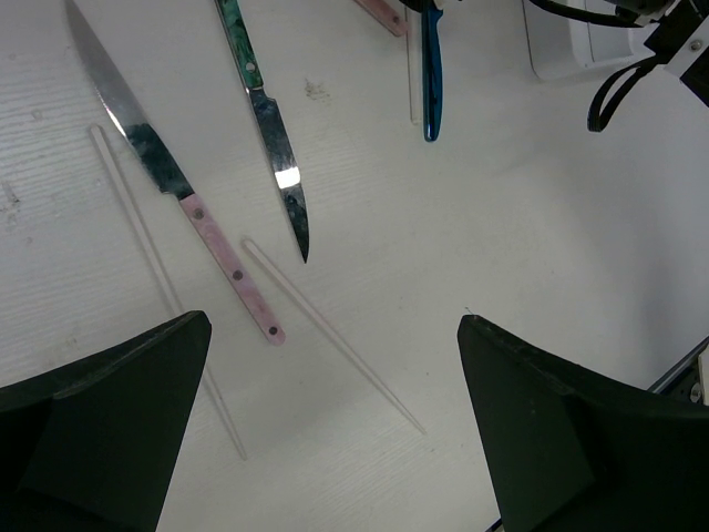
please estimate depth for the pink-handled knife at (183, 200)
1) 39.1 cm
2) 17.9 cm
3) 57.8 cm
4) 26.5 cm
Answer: 4
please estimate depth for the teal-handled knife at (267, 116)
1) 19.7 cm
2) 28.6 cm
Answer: 2
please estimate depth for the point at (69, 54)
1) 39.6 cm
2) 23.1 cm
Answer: 2
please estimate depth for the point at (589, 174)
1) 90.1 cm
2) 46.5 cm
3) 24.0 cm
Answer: 2
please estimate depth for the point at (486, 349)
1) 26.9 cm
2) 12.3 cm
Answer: 2
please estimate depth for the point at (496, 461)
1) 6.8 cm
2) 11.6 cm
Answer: 2
